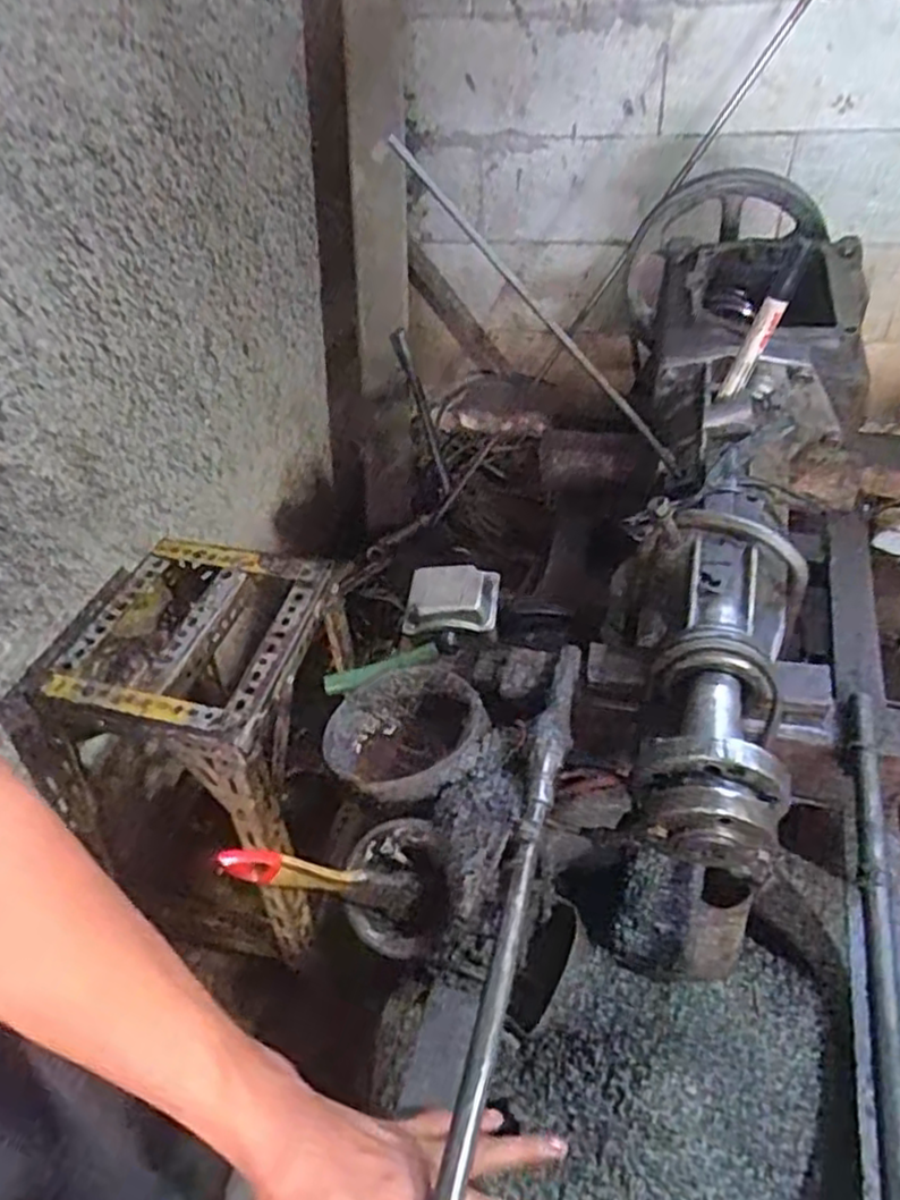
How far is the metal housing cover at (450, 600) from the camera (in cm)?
73.7
